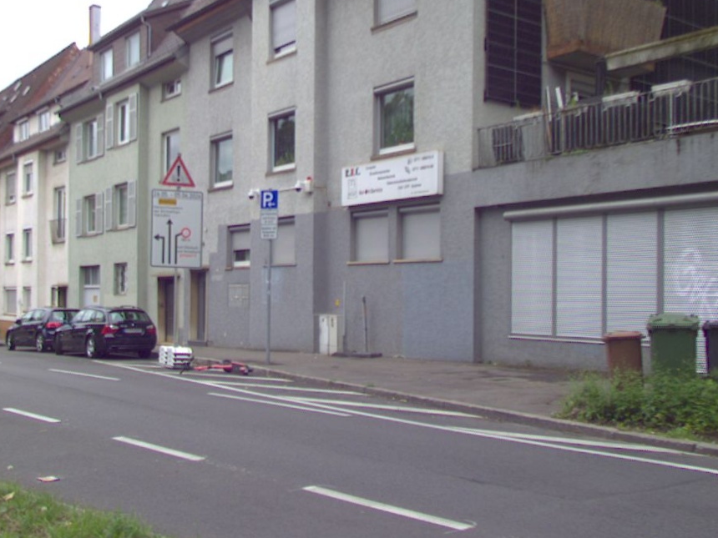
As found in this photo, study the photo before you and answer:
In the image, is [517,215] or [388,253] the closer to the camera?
[517,215]

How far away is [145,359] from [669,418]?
15876 millimetres

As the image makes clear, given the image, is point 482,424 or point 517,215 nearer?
point 482,424

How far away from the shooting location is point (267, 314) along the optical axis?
72.6 ft

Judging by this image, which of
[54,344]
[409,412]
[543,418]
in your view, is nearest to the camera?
[543,418]

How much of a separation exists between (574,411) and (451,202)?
815cm

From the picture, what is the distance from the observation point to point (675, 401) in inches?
381

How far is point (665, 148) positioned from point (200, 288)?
51.6 ft

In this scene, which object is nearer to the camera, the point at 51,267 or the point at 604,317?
the point at 604,317

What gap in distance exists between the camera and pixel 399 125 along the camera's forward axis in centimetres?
1962

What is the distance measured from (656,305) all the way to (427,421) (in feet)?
17.9

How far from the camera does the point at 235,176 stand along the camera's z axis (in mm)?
24229

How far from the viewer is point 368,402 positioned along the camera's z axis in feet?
42.6

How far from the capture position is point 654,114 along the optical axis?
14550 mm

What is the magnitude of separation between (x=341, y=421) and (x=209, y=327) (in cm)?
1515

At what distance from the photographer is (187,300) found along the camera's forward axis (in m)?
26.4

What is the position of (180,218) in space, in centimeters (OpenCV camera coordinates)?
(-419, -116, 1918)

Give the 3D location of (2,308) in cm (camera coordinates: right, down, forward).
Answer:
(-1848, 196, 4128)

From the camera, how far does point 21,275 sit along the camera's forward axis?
37.8 metres

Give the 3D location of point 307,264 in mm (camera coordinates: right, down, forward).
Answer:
(-1307, -91, 20840)

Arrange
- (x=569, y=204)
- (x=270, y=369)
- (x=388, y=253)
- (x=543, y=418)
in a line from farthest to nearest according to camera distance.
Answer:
(x=388, y=253) → (x=270, y=369) → (x=569, y=204) → (x=543, y=418)

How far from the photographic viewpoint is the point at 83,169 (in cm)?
3321

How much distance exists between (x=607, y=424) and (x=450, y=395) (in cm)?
333
